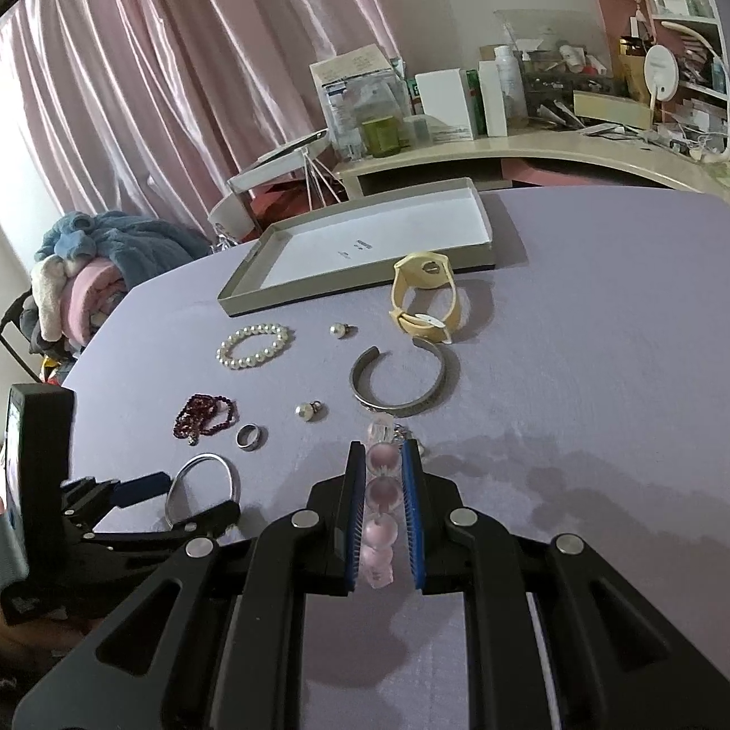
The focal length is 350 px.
### Is the cream watch seen at (427, 269) too wide to grasp if the fingers open to 4.2 inches?
1: No
2: Yes
1

### the move from the metal cuff seen at (439, 353) to the cream watch seen at (427, 269) in camera left/right, up/down, forward/back?
1: left: 0 inches, down: 3 inches, forward: 2 inches
2: left: 0 inches, up: 3 inches, forward: 2 inches
2

